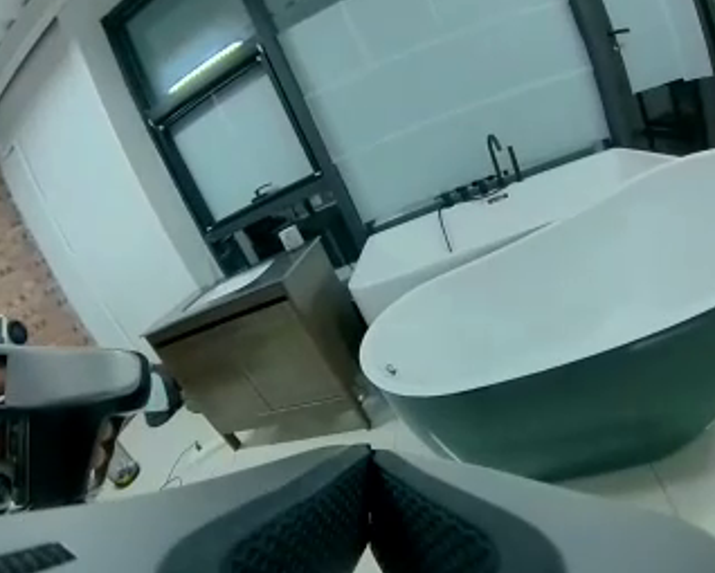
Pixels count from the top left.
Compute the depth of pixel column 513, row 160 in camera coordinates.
approximately 60.0 in
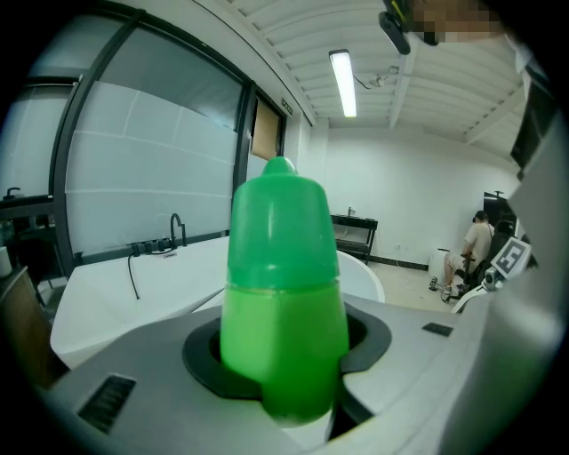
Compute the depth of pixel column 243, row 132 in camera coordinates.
approximately 52.8 in
